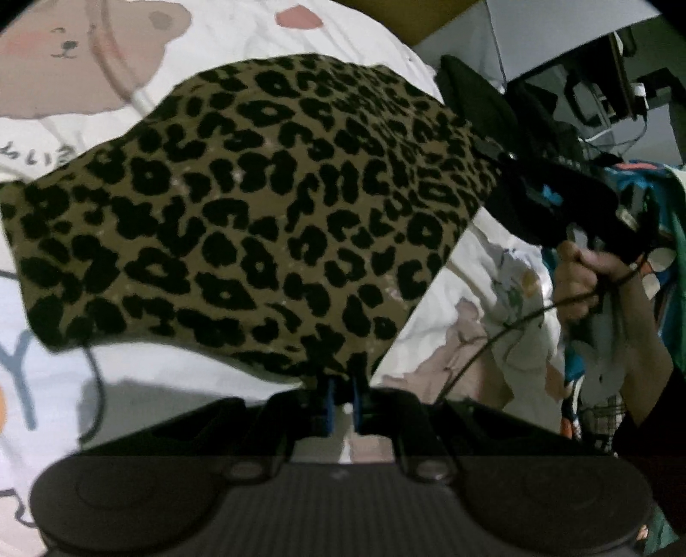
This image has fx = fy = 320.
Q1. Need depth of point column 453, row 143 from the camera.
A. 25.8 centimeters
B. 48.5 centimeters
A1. A

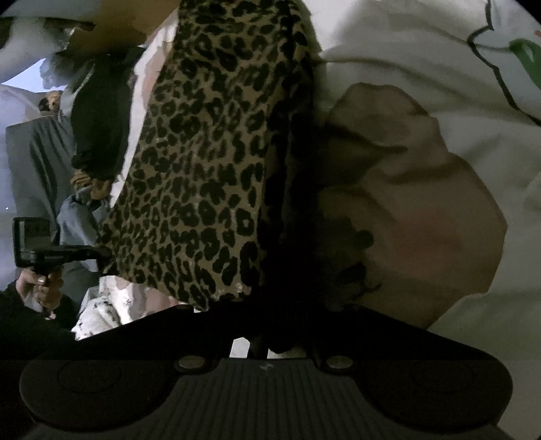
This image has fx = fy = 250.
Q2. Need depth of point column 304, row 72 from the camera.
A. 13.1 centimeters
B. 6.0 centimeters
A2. A

